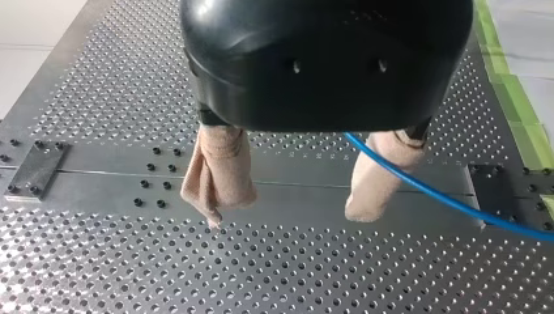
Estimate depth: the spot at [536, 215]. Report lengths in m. 0.516 meters
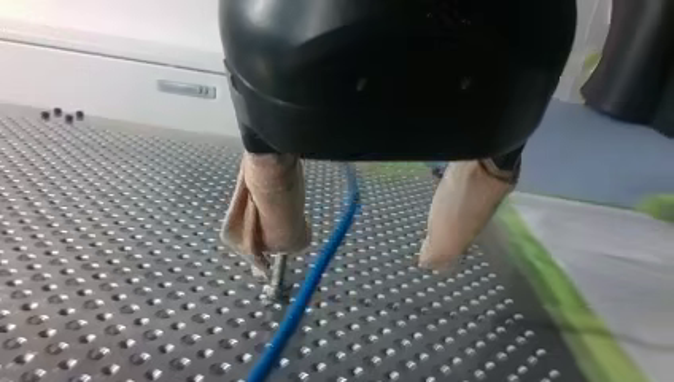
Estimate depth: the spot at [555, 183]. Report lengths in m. 0.773 meters
